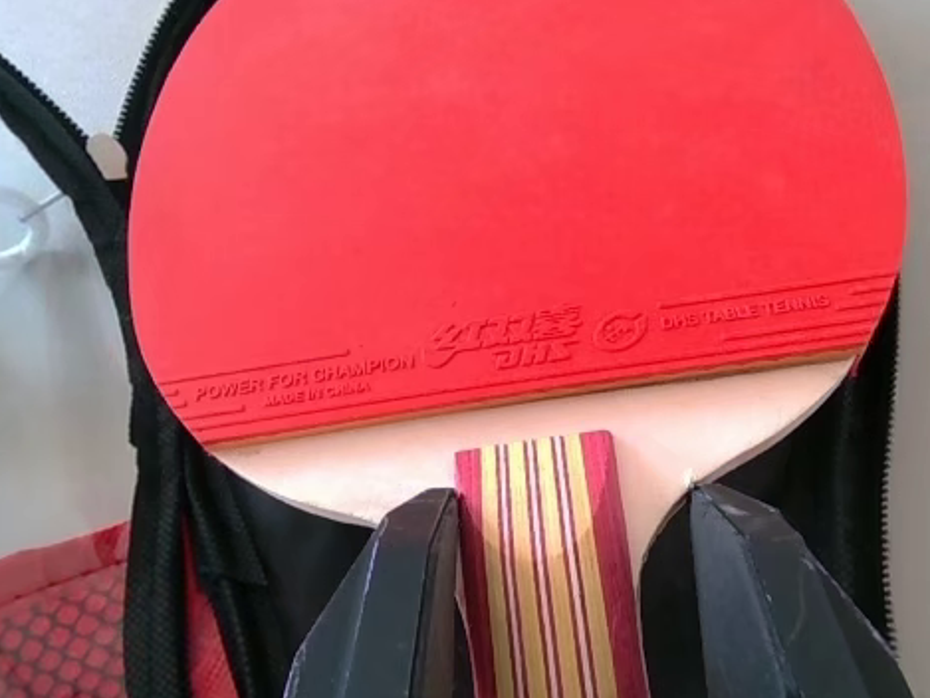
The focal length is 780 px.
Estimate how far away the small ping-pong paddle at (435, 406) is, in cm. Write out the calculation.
Physical size ~ 11.8 cm
Endpoints: (171, 406), (815, 406)
Apparent size = 815 - 171 = 644 px
Depth = focal length * physical size / apparent size = 780 * 11.8 / 644 = 14.3 cm
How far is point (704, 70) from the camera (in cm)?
15.3
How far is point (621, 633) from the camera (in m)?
0.121
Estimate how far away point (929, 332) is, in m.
0.181
